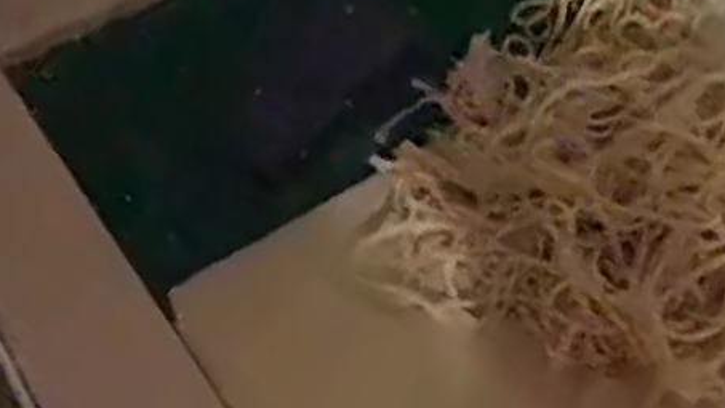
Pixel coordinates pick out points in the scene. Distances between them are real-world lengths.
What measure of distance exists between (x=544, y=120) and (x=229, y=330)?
5.68 inches

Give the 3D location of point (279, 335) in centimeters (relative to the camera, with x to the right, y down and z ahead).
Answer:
(-3.1, 4.9, 45.8)

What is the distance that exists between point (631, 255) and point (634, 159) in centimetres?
3.7

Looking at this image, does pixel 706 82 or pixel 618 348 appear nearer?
pixel 618 348

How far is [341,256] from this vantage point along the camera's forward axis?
0.467 metres

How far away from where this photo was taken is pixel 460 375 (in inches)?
17.55

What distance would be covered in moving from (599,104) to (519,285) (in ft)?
0.259

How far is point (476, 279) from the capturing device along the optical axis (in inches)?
17.82

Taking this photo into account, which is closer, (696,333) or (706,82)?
(696,333)

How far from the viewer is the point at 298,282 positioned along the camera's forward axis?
18.36 inches

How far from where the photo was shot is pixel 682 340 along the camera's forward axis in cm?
42.9

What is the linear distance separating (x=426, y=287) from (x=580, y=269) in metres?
0.058

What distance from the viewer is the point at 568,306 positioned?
440mm

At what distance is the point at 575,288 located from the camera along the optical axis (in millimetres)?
441

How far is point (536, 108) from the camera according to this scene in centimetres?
47.1

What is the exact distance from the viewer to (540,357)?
1.440 feet

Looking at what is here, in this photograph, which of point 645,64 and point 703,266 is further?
point 645,64

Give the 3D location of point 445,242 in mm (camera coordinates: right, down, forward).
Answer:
(32, 15, 461)

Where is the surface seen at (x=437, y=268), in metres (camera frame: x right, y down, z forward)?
(0.028, 0.024, 0.457)

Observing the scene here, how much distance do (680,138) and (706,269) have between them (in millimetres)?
56

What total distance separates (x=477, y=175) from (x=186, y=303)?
0.121 m
